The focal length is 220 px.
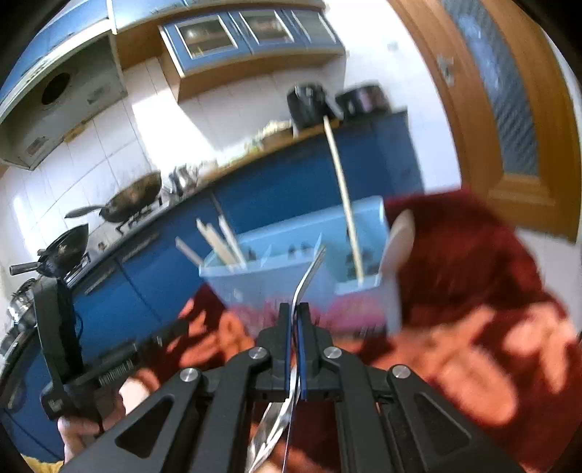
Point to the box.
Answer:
(276, 277)

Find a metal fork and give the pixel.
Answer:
(307, 277)

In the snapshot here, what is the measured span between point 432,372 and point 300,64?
1663 millimetres

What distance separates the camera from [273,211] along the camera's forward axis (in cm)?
78.4

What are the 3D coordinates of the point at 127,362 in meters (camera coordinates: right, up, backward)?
(-0.122, -0.082, -0.117)

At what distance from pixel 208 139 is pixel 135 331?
3.301 feet

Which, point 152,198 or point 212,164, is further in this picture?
point 212,164

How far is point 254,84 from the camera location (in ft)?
3.57

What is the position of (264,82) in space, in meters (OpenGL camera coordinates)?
(-0.173, 1.083, -1.114)

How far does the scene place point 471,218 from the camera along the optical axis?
246mm

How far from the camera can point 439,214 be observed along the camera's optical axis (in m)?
0.30

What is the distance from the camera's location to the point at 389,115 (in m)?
0.99

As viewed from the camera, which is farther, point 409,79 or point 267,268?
point 409,79

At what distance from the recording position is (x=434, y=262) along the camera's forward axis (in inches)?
8.98

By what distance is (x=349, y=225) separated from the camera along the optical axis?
0.19 meters

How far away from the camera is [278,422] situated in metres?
0.14

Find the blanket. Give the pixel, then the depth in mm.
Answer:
[473,255], 195 mm

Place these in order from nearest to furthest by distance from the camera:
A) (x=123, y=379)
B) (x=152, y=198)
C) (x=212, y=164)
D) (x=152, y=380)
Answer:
(x=123, y=379) → (x=152, y=380) → (x=152, y=198) → (x=212, y=164)

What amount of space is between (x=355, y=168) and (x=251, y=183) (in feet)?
1.66

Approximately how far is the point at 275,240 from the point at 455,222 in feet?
0.85
